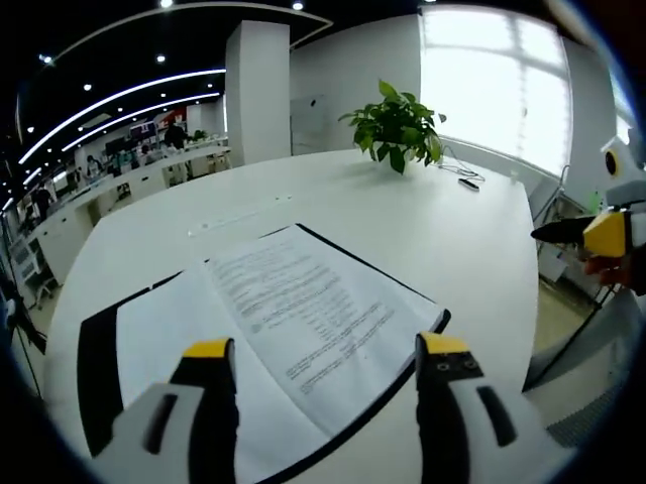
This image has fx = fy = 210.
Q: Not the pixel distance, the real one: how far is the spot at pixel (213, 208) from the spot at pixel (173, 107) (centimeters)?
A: 680.5
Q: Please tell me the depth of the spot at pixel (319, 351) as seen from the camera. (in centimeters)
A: 18.3
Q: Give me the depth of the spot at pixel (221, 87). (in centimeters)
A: 463.3
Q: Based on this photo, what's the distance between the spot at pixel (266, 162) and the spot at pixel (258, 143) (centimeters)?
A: 186.9
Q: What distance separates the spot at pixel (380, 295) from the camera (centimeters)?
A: 24.3
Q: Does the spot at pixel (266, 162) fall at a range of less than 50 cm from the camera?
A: no
